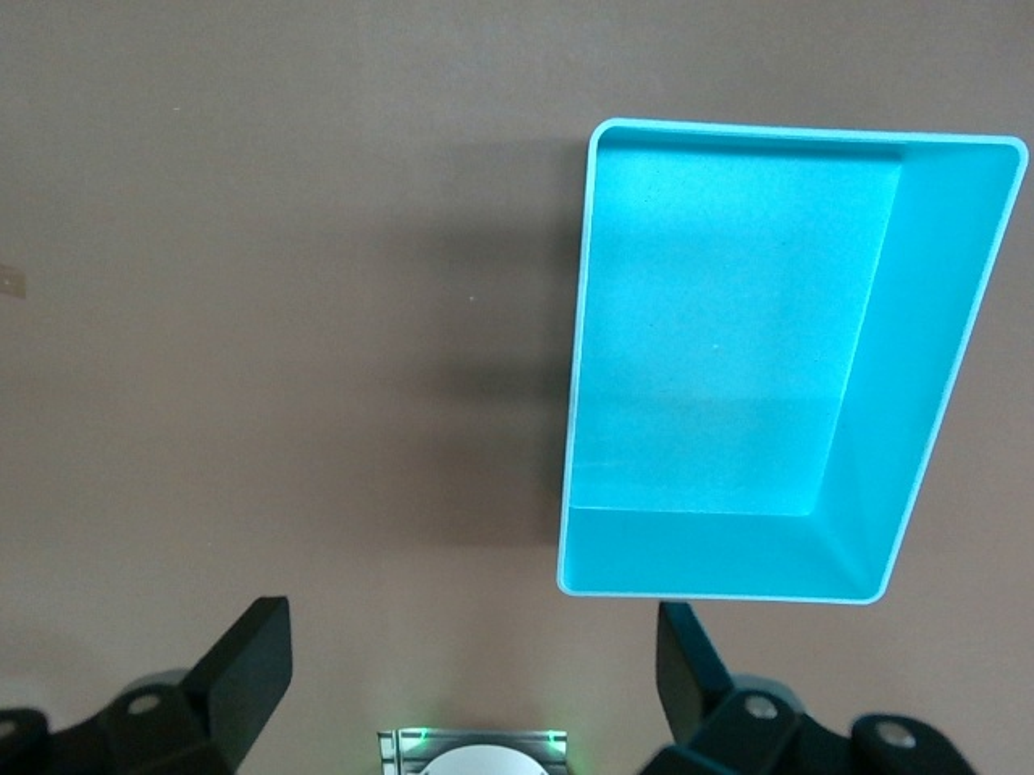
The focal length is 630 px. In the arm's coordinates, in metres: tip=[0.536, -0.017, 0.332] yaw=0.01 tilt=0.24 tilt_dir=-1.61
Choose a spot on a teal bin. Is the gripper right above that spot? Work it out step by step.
Teal bin: at (784, 281)
Where the gripper would land: (506, 314)
Offset right in the image ~ 0.207 m
Offset up in the image ~ 0.024 m
Image right, in the arm's axes = (cos(yaw), sin(yaw)) = (cos(0.01), sin(0.01)) = (1.000, 0.010)
Image up, in the arm's axes = (-sin(yaw), cos(yaw)) = (-0.010, 1.000)
Move = offset right * image right + offset up * image up = 0.207 * (1.000, 0.010) + 0.024 * (-0.010, 1.000) = (0.207, 0.026) m
Target = tip + move = (0.536, -0.017) + (0.207, 0.026) = (0.743, 0.009) m
Length of the move = sqrt(0.207**2 + 0.026**2) = 0.209 m
Lined up (within 0.02 m)? 0.209 >= 0.02, so no
